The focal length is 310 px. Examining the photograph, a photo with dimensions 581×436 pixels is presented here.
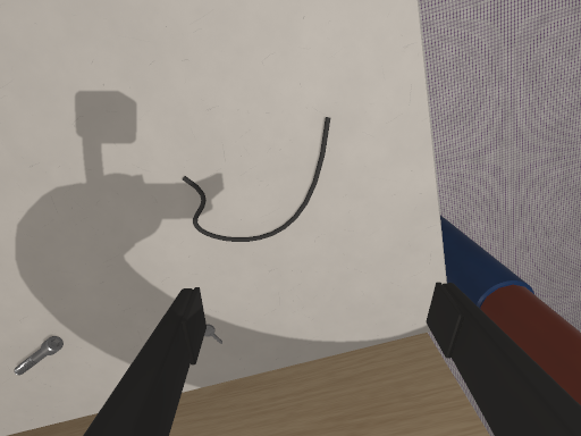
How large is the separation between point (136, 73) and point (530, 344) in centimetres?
56.5

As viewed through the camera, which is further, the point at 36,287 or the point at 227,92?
the point at 36,287

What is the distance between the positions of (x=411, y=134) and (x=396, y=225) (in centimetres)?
12.4

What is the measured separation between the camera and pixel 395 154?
388 millimetres

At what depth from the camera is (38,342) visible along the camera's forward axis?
1.594 feet

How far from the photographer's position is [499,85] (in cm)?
116.1

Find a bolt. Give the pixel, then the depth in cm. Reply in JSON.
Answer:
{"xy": [35, 357], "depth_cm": 47.2}

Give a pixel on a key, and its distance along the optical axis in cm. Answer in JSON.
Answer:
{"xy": [211, 333], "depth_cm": 48.8}

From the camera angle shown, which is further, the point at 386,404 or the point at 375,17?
the point at 386,404

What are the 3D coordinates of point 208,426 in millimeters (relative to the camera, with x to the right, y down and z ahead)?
(-177, 449, 660)

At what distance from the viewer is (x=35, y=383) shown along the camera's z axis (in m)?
0.521

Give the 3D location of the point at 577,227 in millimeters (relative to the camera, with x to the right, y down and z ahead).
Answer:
(1331, 45, 1420)

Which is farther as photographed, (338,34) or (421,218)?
(421,218)

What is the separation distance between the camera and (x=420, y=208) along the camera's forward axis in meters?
0.419

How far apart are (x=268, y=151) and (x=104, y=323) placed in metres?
0.371

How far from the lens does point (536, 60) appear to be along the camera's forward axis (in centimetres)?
113.1

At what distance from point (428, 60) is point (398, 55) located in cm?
94.7

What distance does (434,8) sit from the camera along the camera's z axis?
105.3cm

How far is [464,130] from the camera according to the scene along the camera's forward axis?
122.1 cm
